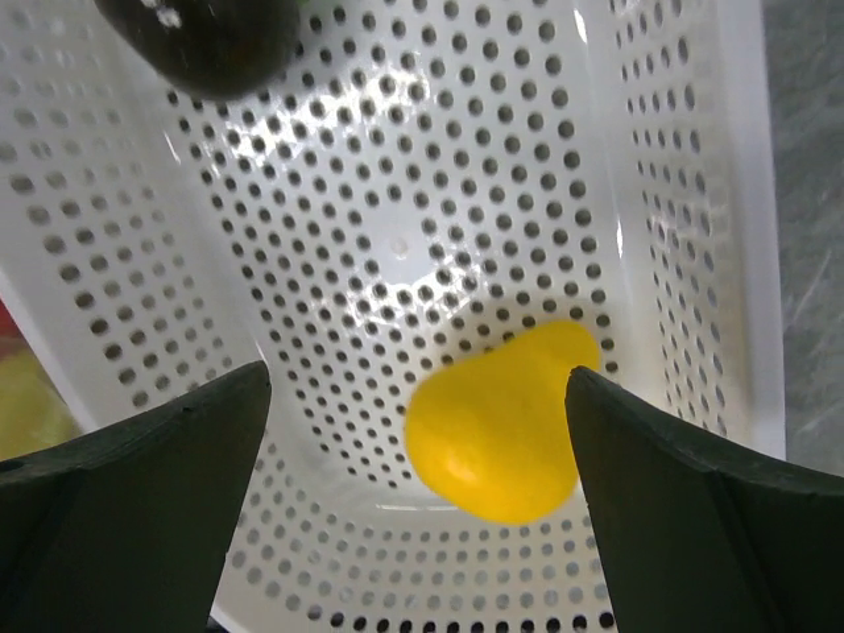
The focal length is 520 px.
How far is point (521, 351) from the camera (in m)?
0.22
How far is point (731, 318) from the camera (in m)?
0.15
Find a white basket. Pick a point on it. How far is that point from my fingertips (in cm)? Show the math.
Where the fingertips would meet: pixel (414, 378), depth ≈ 14.9 cm
White basket: pixel (464, 172), depth ≈ 21.4 cm
Forward = object depth - fingertip depth = 21.4 - 14.9 = 6.5 cm
Right of the fingertips ≈ 1.9 cm
Down from the fingertips ≈ -7.7 cm
Straight-line distance = √(forward² + right² + down²) = √(6.5² + 1.9² + (-7.7)²) = 10.3 cm
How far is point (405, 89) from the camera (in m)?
0.21
